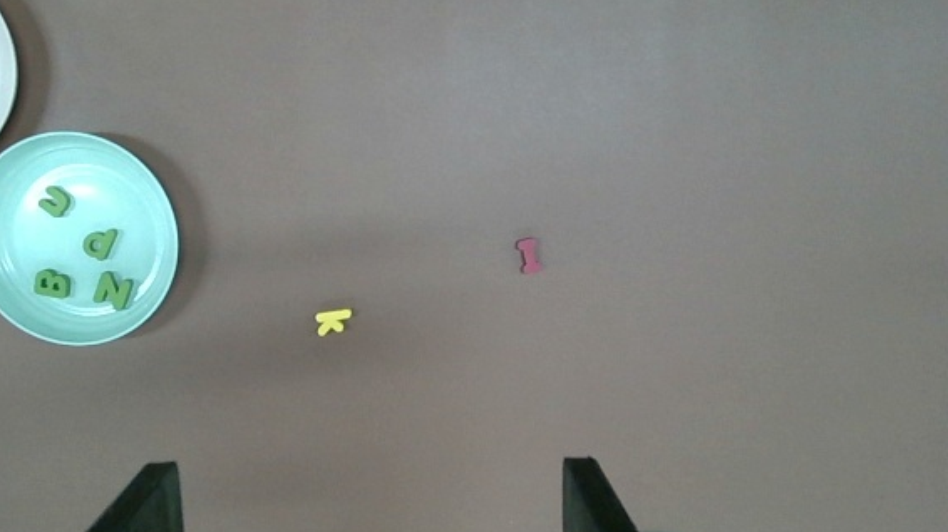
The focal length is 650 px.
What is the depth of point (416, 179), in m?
0.602
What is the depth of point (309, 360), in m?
0.626
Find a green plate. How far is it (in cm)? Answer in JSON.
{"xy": [71, 226], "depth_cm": 60.7}
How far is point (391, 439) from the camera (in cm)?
63.4
